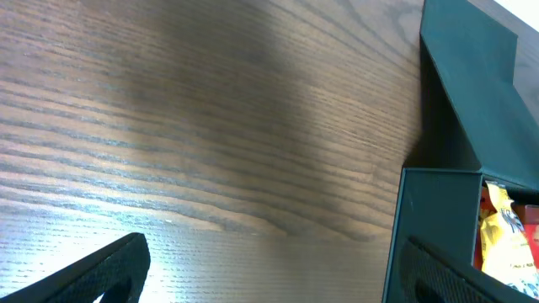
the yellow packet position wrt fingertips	right: 20.7cm, then down: 11.7cm, then forward: 10.0cm
